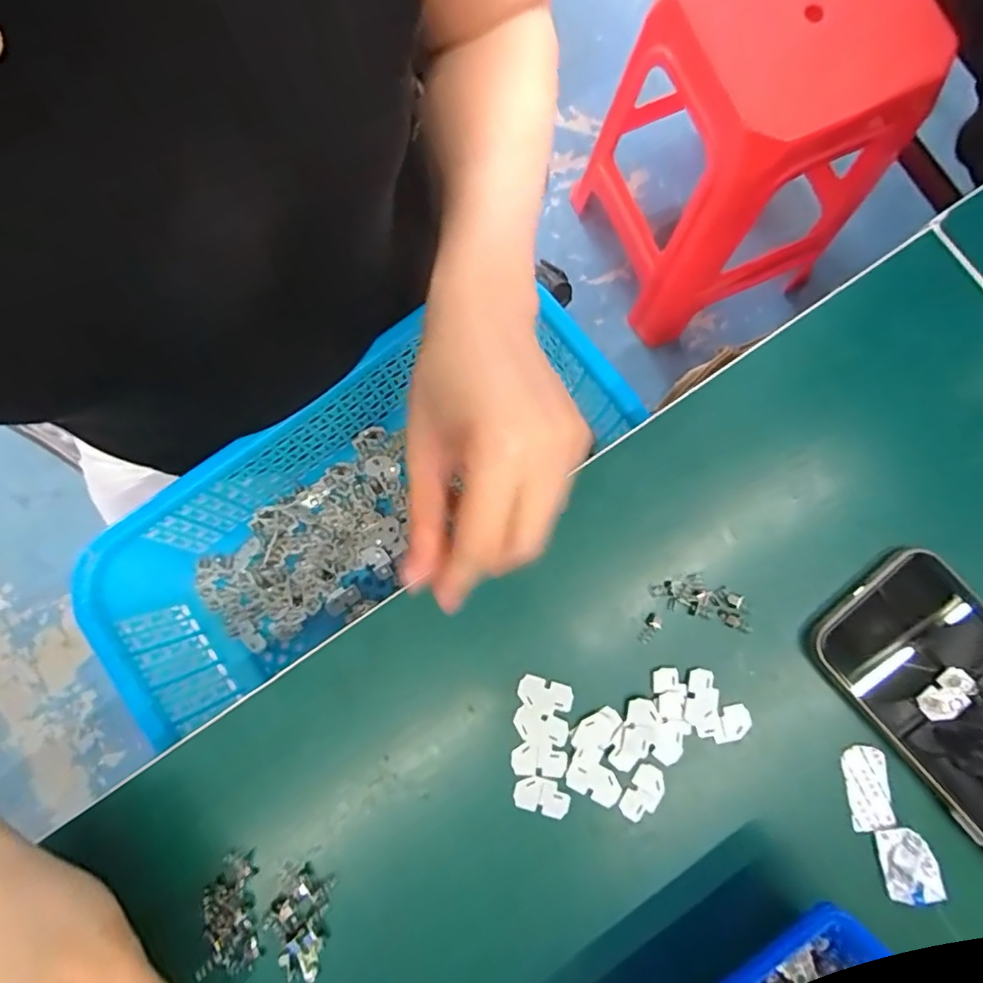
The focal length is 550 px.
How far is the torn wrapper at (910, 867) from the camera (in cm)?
25.4
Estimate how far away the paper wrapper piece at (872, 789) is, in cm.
26.4
